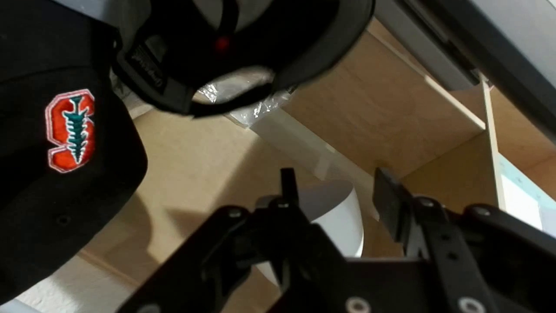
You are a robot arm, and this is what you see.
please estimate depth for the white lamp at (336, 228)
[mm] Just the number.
259
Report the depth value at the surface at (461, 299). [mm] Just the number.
72
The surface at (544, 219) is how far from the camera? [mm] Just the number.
468
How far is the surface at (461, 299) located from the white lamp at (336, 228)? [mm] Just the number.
190
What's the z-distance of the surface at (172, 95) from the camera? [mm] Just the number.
198
